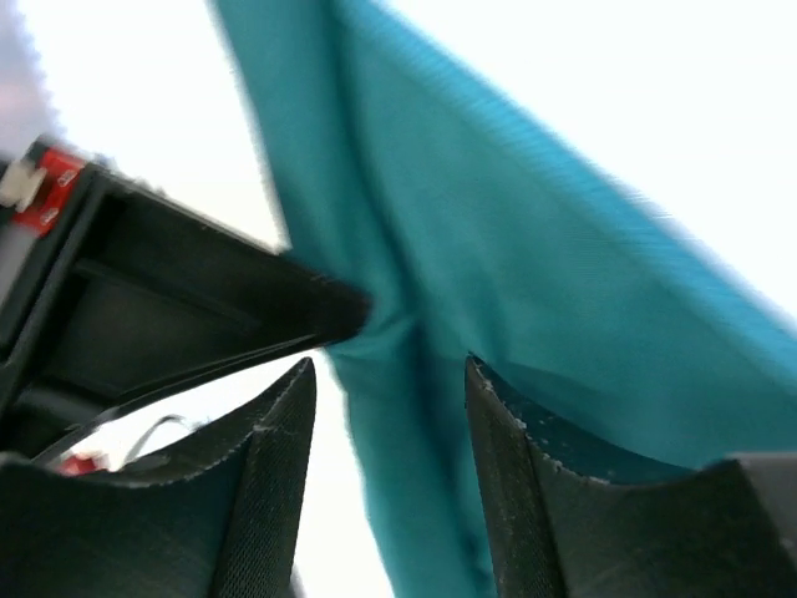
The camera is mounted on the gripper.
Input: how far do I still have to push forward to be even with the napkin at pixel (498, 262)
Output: It's 0.012 metres.
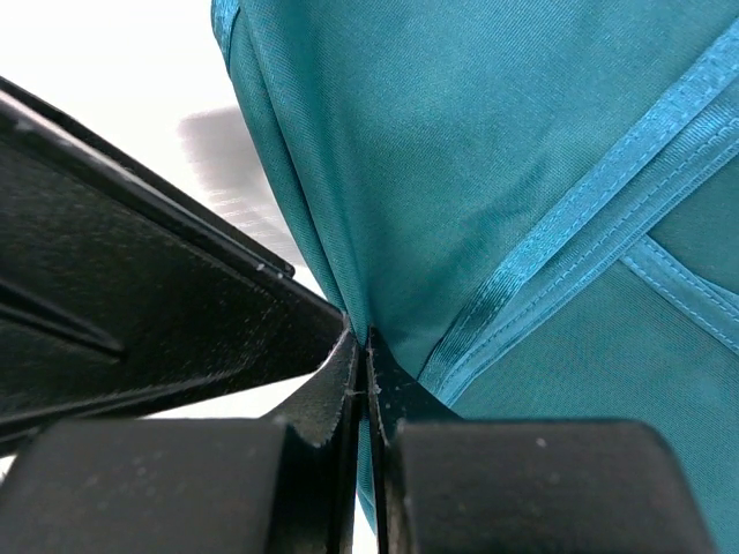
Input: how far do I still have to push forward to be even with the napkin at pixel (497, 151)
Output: It's 0.029 metres.
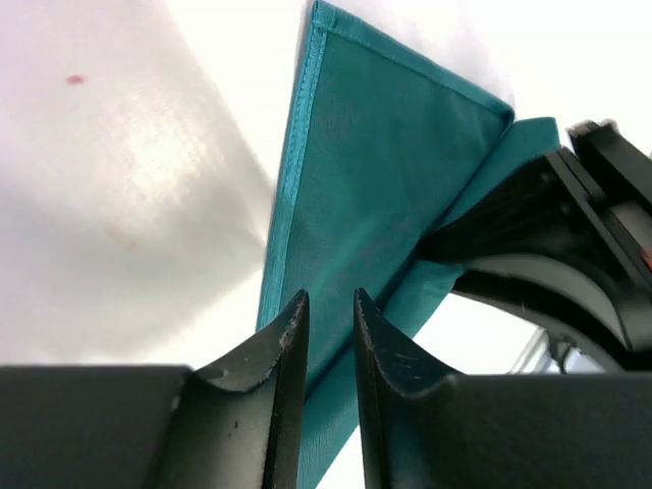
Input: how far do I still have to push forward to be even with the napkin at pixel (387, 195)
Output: It's 0.073 metres.
